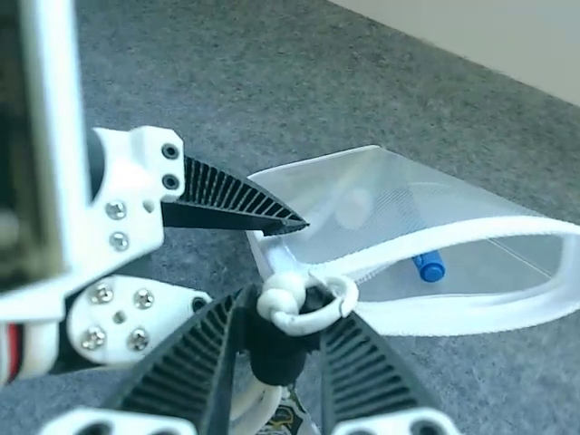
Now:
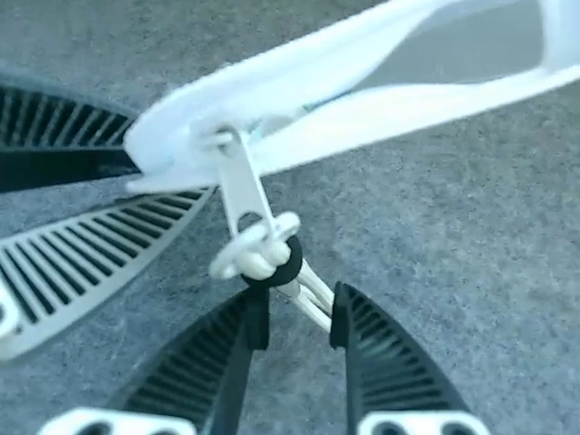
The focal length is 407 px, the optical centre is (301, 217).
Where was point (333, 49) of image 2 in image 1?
moved
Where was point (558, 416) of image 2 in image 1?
out of view
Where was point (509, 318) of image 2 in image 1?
[518, 397]
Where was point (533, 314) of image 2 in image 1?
[539, 398]
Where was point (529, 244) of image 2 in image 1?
[545, 335]
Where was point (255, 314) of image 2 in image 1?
on the gripper
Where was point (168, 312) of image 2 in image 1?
hidden
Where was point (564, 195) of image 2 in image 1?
out of view
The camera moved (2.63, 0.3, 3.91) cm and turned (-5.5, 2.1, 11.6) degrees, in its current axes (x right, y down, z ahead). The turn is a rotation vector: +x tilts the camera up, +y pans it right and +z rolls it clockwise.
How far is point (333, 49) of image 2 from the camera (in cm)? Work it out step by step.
Same point in image 1: it moved, so can't triangulate
Estimated depth ≈ 9.9 cm
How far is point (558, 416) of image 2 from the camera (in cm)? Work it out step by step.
Same point in image 1: out of view, so can't triangulate
Estimated depth ≈ 19.7 cm
